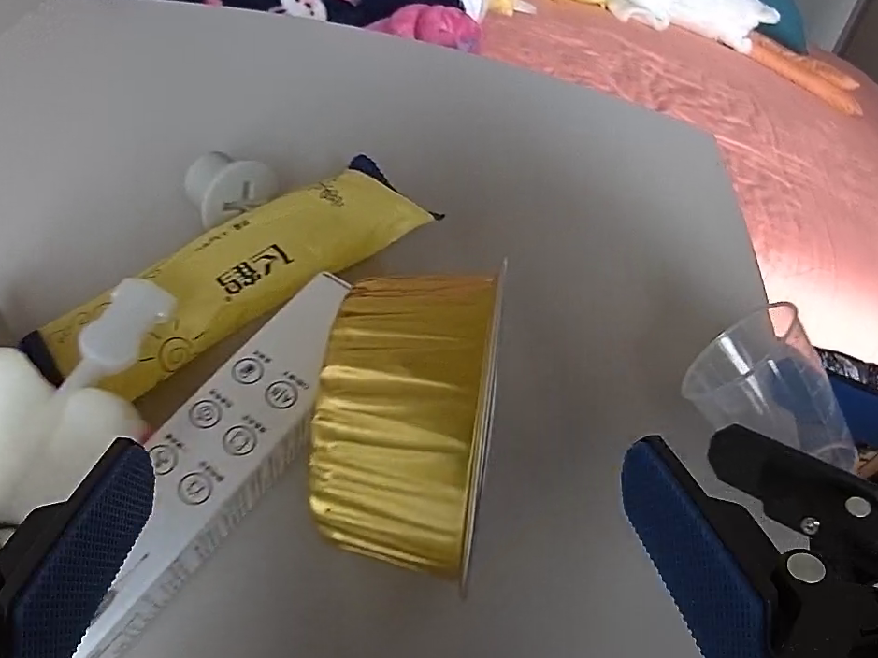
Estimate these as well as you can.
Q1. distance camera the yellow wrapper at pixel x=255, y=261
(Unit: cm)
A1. It's roughly 17.9 centimetres from the lens.

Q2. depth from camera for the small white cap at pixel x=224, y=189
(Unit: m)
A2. Roughly 0.195 metres.

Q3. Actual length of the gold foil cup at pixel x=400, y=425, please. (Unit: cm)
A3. I'd put the gold foil cup at pixel x=400, y=425 at 5.9 centimetres.

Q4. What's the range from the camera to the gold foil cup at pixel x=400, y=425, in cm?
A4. It's roughly 10.0 centimetres from the lens.

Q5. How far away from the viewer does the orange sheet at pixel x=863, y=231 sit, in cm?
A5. Roughly 83.7 centimetres.

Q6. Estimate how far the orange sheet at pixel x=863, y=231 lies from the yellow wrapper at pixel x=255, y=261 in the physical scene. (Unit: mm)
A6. It's about 1169 millimetres.

